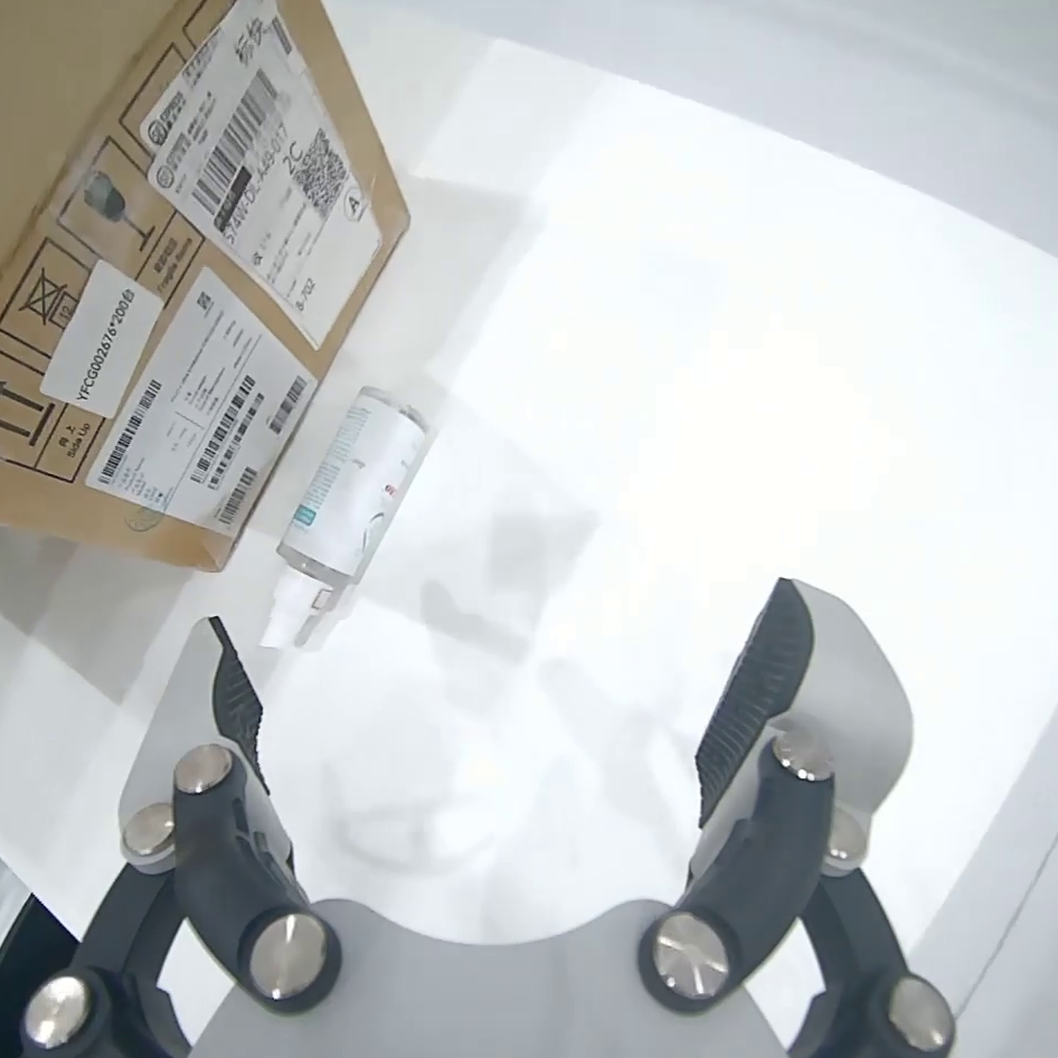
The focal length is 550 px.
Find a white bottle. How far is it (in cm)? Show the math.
Location: (350, 488)
Edges: (273, 644), (402, 405)
Span in pixels = √((402 − 273)² + (644 − 405)²) = 272 px
Physical span ≈ 14.5 cm
Depth = focal length × physical span / span in pixels = 550 × 14.5 / 272 = 29.3 cm
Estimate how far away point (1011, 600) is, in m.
0.24
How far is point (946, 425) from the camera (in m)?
0.26
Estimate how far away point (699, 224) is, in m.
0.29
